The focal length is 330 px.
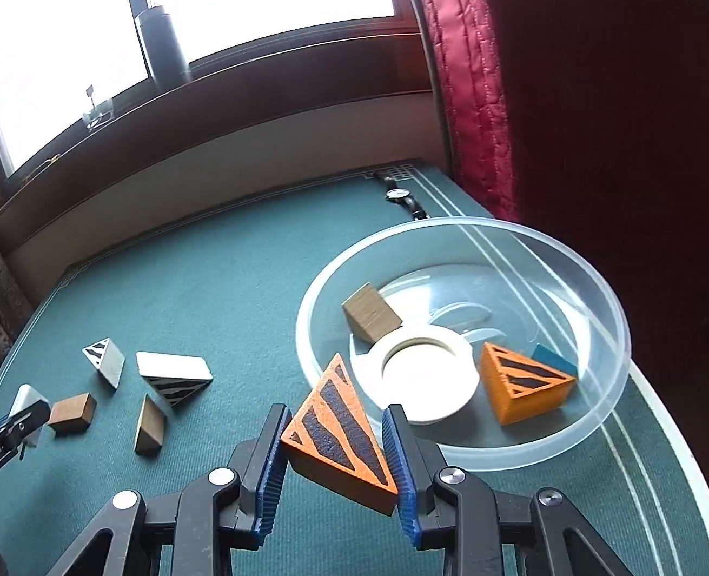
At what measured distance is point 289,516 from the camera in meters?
0.15

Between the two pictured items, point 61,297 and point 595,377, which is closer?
point 595,377

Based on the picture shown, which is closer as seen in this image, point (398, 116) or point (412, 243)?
point (412, 243)

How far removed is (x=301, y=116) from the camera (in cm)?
50.4

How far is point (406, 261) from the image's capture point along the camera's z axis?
303mm

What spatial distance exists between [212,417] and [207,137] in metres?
0.48

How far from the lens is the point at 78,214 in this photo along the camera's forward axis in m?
0.50

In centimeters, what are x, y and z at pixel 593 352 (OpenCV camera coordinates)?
(16.9, 4.0, 18.8)

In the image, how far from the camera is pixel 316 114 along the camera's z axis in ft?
1.66

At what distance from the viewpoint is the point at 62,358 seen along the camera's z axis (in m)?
0.30

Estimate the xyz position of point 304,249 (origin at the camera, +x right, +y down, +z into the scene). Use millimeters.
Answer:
(-55, -43, 369)

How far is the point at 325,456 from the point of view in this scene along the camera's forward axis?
8.7cm

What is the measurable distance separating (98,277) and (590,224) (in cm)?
75.3

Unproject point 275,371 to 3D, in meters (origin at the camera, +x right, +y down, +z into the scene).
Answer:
(-0.058, 0.060, 0.234)

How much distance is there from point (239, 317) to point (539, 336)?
0.829 feet

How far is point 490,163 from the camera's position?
36.8 cm

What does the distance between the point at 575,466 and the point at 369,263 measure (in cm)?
22.2

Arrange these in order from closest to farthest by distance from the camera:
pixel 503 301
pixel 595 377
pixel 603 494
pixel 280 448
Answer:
pixel 280 448
pixel 603 494
pixel 595 377
pixel 503 301

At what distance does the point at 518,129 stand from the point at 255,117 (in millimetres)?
404

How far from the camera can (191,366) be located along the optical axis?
9.34 inches

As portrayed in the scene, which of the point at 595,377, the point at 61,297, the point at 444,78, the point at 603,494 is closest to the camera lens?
the point at 603,494

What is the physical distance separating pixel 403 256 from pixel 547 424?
0.19 meters

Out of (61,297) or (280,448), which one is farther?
(61,297)
